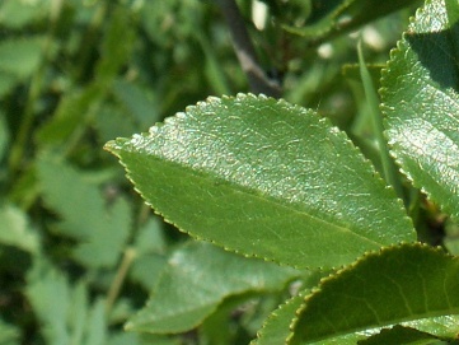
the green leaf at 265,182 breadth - 0.6 inches.
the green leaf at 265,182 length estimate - 1.2 inches.
